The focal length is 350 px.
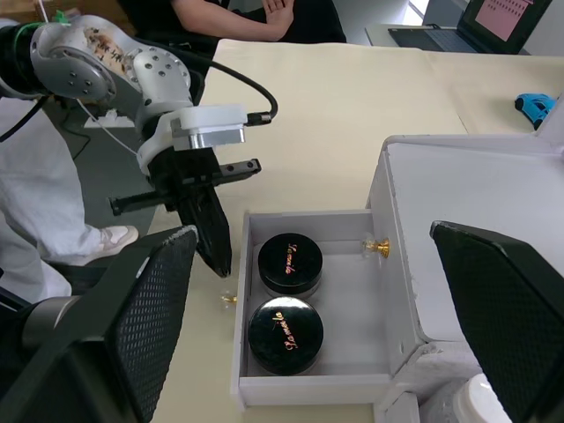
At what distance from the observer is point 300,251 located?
0.288 m

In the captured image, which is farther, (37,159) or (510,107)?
(37,159)

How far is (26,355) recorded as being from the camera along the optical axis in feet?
1.107

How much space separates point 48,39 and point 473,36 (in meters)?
1.111

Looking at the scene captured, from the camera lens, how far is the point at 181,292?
0.089 m

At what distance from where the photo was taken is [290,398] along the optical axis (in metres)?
0.239

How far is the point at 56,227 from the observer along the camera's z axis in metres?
0.983

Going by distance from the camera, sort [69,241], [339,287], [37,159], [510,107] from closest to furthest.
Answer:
[339,287], [510,107], [37,159], [69,241]

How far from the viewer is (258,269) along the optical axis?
278mm

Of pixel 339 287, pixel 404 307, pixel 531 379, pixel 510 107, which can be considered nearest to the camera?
pixel 531 379

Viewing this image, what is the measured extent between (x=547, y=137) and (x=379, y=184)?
0.408 feet

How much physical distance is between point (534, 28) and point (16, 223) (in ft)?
4.664

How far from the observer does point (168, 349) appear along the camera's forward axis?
7.8 cm

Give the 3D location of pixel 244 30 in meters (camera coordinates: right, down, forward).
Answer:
(-0.108, -0.525, 1.023)

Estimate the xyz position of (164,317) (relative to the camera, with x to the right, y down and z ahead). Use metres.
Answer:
(-0.026, 0.025, 0.077)

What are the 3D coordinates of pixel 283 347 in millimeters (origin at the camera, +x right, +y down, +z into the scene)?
(2, 96, 236)

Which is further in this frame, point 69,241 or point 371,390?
point 69,241

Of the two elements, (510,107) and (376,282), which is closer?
(376,282)

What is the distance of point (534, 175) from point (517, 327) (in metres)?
0.229

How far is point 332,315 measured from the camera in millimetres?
293

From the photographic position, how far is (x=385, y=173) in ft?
0.832

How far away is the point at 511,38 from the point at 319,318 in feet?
3.291

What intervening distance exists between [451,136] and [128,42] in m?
0.269
